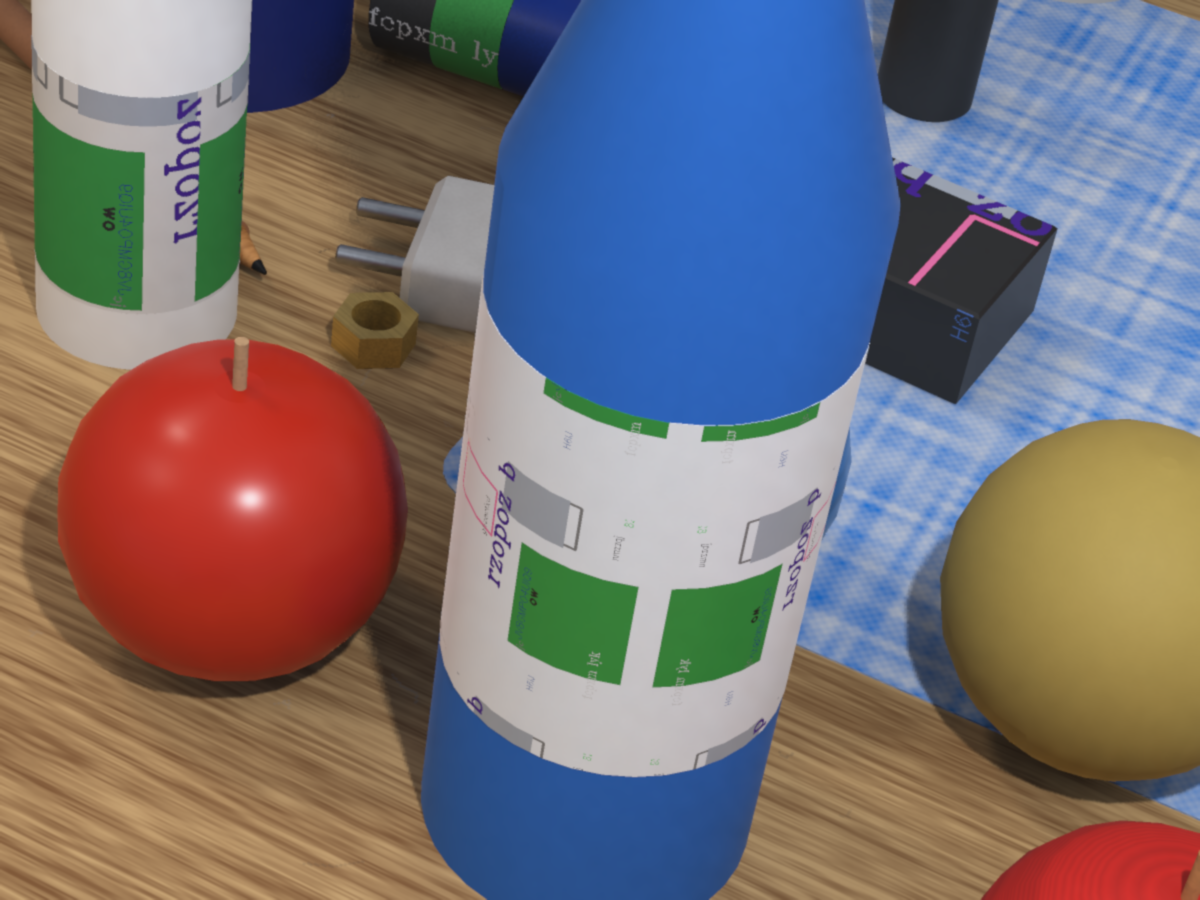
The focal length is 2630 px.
Question: How far should the jaws open to grab the nut (inches)?
Answer: About 0.7in, judging by the image.

Question: Estimate how far from the lens the nut is. Answer in inches.
Answer: It's roughly 22.1in from the lens.

Question: Tell me the distance between the nut at <374, 330> and the ball at <1085, 600>. Answer in inches.
Answer: Roughly 6.9in.

